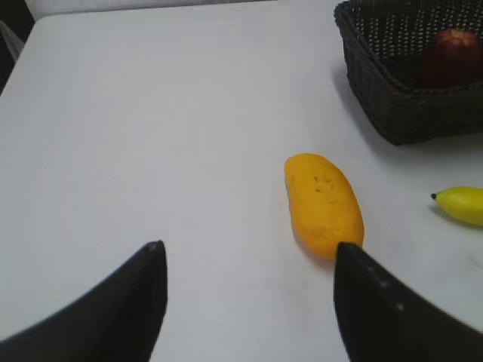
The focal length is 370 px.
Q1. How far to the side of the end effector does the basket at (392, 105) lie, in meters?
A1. right: 0.165 meters

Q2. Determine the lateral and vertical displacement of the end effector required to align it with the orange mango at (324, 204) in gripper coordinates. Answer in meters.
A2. right: 0.073 meters and down: 0.082 meters

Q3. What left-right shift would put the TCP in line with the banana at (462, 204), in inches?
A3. right: 8.7 inches

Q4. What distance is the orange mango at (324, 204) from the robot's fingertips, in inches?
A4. ~9.7 inches

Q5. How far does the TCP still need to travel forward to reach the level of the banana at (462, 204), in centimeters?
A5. ~24.8 centimeters

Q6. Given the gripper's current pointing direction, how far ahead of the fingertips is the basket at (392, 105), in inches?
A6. ~12.6 inches

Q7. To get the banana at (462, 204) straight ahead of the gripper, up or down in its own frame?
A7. down

